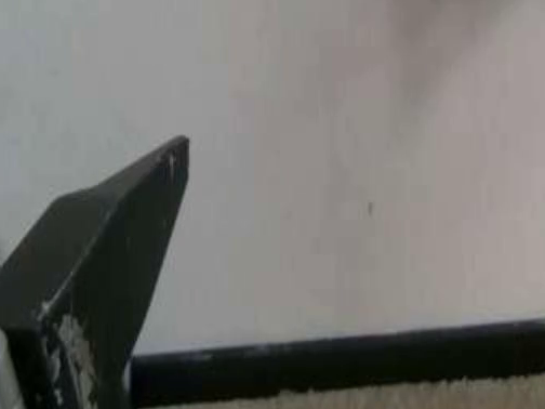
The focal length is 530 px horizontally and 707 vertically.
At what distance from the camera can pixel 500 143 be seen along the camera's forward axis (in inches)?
17.00

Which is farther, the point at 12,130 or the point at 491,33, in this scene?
the point at 12,130

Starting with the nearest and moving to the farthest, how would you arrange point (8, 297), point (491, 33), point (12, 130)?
1. point (8, 297)
2. point (491, 33)
3. point (12, 130)

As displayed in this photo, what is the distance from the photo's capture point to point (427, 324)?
52.4 centimetres

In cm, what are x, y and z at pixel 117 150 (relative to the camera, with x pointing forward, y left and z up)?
(49.1, 13.4, 3.7)

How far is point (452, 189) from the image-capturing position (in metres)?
0.457

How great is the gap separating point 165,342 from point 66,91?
21.5cm

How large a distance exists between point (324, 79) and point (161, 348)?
285 millimetres

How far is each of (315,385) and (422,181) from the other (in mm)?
206

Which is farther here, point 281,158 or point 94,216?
point 281,158

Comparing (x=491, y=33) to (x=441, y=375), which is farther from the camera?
(x=441, y=375)

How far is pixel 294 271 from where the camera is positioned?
518 millimetres

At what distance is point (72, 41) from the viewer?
0.454 meters

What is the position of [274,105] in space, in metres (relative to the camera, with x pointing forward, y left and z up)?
(0.450, -0.002, 0.063)

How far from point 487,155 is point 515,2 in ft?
0.338

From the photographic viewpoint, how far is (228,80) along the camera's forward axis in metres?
0.447

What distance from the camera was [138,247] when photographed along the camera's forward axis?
0.107 m

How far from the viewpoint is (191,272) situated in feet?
1.756

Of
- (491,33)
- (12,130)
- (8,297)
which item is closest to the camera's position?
(8,297)

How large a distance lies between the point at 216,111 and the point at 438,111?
18.8 centimetres

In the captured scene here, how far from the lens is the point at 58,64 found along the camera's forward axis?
0.464m

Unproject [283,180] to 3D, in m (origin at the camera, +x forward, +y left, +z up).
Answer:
(0.478, -0.011, 0.017)

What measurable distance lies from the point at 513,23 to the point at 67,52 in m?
0.362
